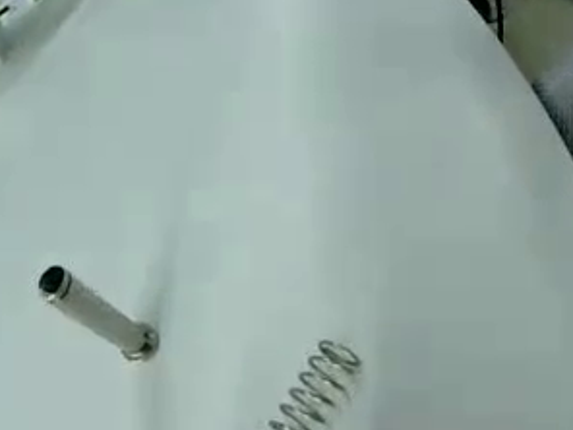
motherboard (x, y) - not visible
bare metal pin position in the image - (99, 310)
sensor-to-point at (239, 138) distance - 210 mm
